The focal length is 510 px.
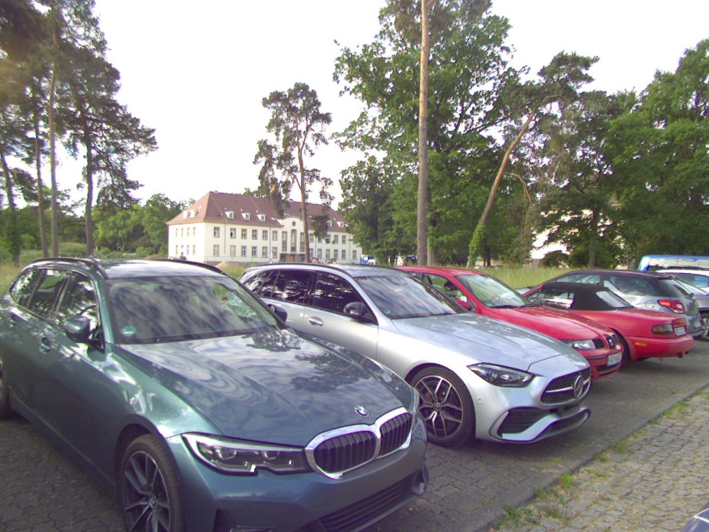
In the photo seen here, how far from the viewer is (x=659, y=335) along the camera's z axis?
780 centimetres

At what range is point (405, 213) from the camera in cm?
5132

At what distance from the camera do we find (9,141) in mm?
43054

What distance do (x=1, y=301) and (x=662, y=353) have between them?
8.50 metres

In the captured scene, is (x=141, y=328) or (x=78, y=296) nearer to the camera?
(x=78, y=296)

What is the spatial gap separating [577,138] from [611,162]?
453 cm

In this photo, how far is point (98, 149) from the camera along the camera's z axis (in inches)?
1709

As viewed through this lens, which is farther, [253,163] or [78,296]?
[253,163]

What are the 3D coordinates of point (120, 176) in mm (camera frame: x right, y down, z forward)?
(-21431, -7885, 44736)

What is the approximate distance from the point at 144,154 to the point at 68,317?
45.7 meters

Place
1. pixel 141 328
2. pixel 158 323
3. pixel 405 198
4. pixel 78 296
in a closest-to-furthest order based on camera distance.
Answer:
pixel 78 296, pixel 158 323, pixel 141 328, pixel 405 198

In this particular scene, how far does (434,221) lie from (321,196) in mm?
15118

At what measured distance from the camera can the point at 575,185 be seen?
58308mm

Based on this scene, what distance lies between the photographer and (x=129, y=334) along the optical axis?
5.05m

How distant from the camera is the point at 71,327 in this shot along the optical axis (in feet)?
10.2

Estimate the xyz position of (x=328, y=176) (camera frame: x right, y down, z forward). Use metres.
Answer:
(-3.14, -10.05, 59.75)

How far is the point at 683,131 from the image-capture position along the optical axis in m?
59.1

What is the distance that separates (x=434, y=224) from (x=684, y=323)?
43846 millimetres

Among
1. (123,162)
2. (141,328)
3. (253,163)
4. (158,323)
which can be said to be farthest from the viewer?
(253,163)

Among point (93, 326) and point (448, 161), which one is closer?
point (93, 326)

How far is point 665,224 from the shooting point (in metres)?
54.3

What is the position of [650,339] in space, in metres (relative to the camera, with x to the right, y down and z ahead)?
(4.20, 1.01, 7.88)

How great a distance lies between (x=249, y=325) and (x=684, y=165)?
6850cm
